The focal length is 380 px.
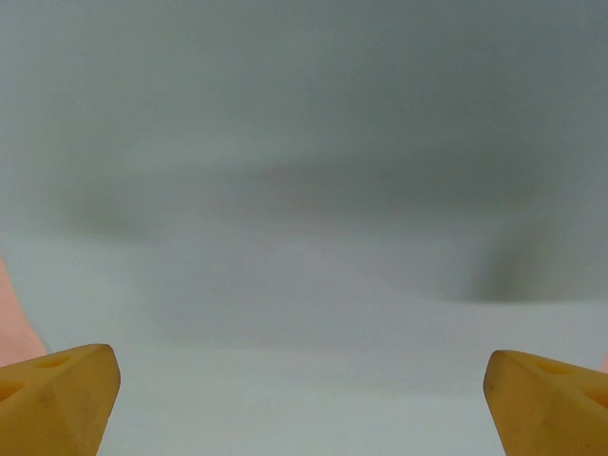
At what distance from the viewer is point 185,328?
13.1 cm

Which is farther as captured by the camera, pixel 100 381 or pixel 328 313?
pixel 328 313

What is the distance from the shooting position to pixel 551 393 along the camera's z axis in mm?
71

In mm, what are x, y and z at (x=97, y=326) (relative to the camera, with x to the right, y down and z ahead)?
(-75, 36, 139)

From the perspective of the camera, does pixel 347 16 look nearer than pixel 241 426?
Yes

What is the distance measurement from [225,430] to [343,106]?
13.6 centimetres

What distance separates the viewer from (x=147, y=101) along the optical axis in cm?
9.7

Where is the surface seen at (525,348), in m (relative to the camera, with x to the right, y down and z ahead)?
(0.069, 0.035, 0.112)

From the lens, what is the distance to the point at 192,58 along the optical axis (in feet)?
0.30

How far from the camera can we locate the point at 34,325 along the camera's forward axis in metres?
0.14

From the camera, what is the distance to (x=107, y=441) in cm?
17.2

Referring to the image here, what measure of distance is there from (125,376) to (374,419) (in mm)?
99

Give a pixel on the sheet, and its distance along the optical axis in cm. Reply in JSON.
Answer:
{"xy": [304, 190], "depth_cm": 10.1}

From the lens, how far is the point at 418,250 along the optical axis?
104mm

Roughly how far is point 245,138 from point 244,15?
2.8 cm

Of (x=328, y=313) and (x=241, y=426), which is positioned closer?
(x=328, y=313)

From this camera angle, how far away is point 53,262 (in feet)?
0.42
